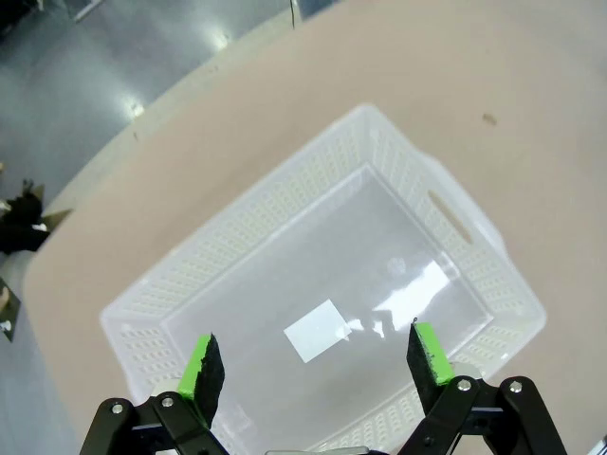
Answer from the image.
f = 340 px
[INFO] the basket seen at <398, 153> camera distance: 25cm
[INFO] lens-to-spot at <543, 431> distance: 6cm
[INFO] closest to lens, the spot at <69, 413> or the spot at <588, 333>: the spot at <588, 333>
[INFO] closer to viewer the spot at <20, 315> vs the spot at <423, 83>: the spot at <423, 83>
